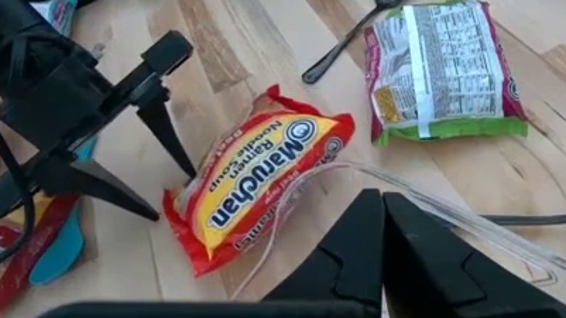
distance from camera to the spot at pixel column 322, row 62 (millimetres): 431
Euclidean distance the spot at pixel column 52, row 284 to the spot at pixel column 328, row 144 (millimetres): 245
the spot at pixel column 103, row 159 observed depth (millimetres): 450
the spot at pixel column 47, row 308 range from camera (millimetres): 371
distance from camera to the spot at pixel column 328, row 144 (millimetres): 300
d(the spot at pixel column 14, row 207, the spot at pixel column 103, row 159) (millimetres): 120
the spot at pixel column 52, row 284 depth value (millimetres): 382
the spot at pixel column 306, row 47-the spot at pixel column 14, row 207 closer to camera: spot at pixel column 14, row 207
